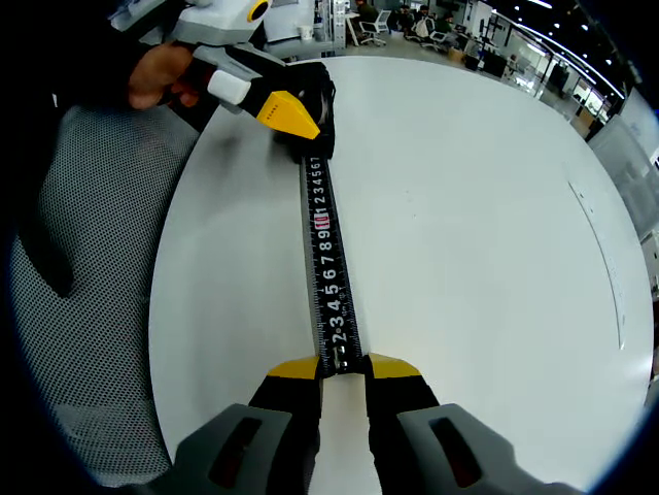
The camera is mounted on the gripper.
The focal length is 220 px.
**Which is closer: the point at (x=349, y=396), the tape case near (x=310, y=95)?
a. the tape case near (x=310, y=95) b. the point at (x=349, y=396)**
b.

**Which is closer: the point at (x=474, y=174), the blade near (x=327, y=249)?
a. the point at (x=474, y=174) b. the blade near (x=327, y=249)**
b.

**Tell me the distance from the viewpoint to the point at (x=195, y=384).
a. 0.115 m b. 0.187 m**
a.

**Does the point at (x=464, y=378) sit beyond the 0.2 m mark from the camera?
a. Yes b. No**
b.

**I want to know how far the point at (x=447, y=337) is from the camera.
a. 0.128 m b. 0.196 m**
a.

